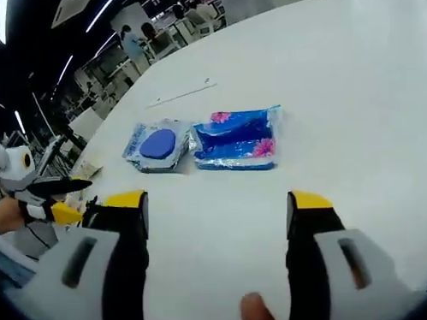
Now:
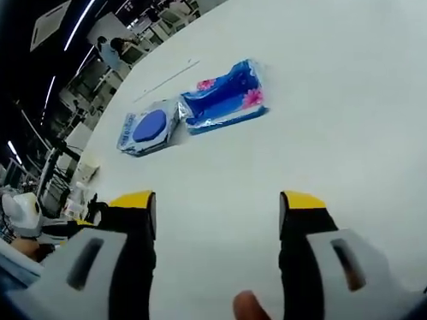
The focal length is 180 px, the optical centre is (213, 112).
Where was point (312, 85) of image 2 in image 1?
[325, 149]
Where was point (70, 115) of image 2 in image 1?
[81, 95]
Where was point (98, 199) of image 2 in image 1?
[98, 202]
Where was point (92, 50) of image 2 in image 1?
[114, 36]
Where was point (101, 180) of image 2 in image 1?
[102, 183]
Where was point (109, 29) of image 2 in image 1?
[133, 18]
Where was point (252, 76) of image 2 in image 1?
[268, 128]
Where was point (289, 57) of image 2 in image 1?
[309, 109]
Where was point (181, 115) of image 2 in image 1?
[191, 147]
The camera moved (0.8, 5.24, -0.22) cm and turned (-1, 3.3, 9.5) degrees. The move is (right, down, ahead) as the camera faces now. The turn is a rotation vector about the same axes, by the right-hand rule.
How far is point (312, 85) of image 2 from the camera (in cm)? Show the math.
In image 1: (325, 149)
Lens distortion: too large to triangulate
Depth by eye ≈ 19.2 cm
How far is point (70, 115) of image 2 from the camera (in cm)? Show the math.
In image 1: (81, 95)
Lens distortion: too large to triangulate
Depth by eye ≈ 409.4 cm
